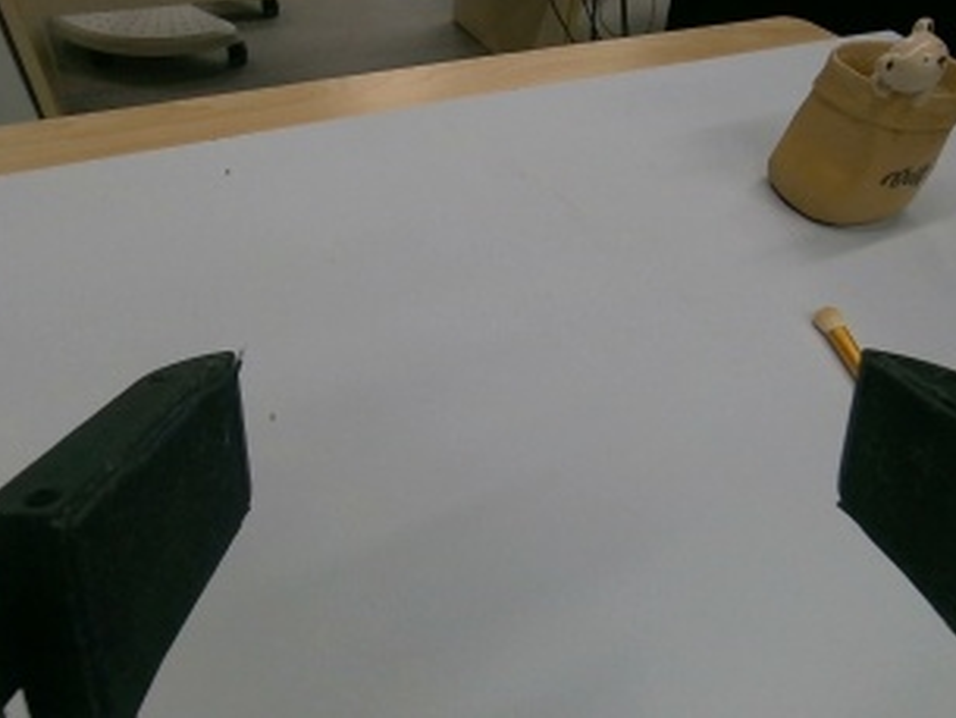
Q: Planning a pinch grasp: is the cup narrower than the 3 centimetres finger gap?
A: no
